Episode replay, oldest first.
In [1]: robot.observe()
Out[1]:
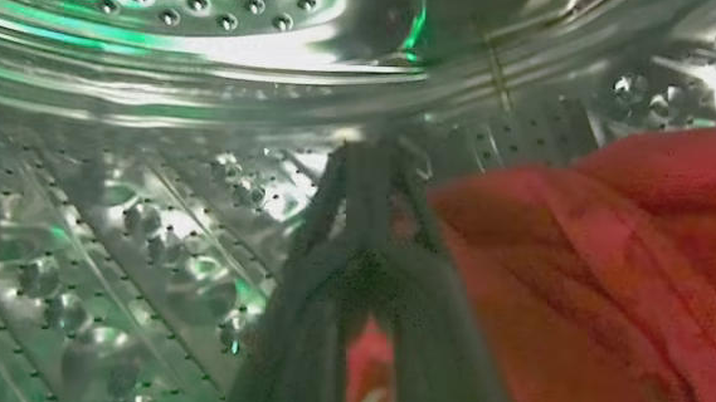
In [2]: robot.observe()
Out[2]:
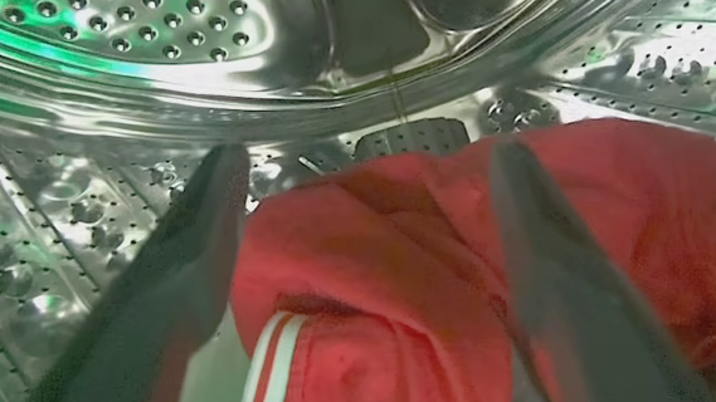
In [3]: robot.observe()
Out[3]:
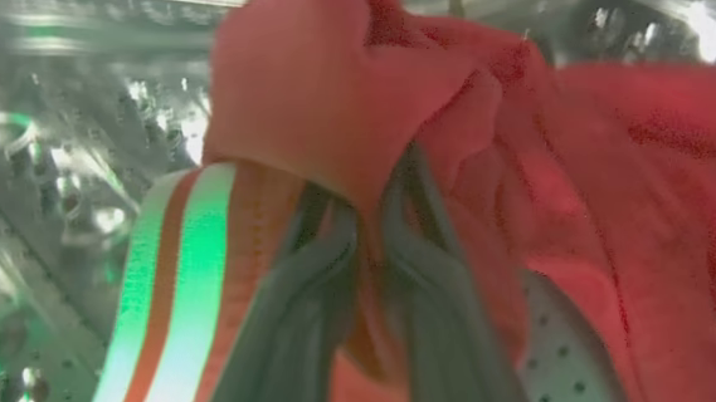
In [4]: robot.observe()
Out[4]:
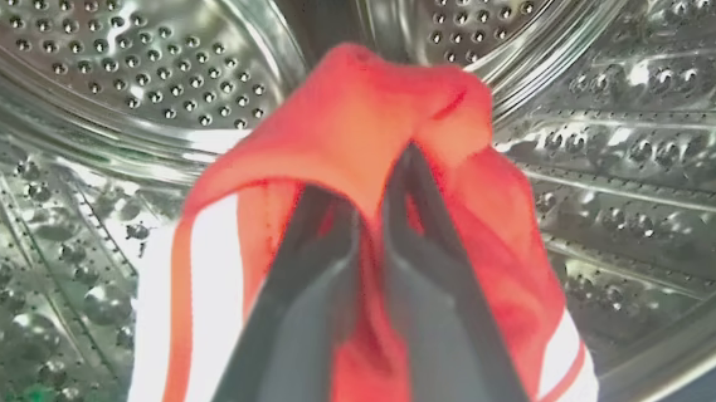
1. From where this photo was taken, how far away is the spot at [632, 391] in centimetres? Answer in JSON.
{"answer_cm": 21.0}
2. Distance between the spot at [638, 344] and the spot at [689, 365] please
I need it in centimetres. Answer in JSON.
{"answer_cm": 2.3}
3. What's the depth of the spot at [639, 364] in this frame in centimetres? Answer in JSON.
{"answer_cm": 21.7}
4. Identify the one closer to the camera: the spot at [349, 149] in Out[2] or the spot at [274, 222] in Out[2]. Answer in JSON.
{"answer": "spot at [274, 222] in Out[2]"}
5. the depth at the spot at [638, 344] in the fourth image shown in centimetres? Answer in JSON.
{"answer_cm": 22.2}
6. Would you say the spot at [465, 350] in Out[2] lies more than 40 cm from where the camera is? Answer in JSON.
{"answer": false}
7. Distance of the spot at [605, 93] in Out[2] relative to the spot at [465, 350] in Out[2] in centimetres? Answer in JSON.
{"answer_cm": 18.8}
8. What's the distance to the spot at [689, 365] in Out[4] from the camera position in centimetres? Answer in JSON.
{"answer_cm": 20.1}
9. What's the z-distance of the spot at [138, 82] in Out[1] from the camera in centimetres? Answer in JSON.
{"answer_cm": 28.4}
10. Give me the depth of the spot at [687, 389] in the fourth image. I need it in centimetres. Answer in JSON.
{"answer_cm": 19.7}
